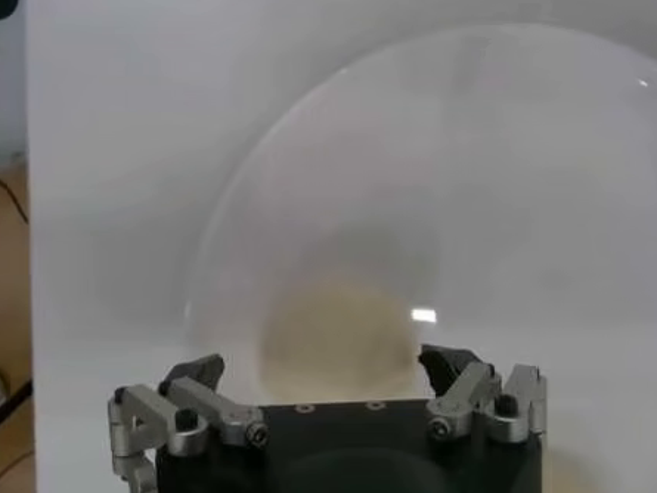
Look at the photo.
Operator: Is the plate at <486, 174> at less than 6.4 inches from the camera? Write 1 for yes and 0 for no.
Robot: 0
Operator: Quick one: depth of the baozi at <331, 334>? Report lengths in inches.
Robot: I'd say 10.1 inches.
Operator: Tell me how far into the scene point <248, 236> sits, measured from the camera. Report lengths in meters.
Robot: Close to 0.242 meters.
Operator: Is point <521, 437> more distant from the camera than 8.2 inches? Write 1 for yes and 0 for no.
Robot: 0
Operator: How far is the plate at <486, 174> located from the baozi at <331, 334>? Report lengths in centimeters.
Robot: 11.5 centimeters or so.
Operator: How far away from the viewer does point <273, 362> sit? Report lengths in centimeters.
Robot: Estimated at 25.4 centimeters.
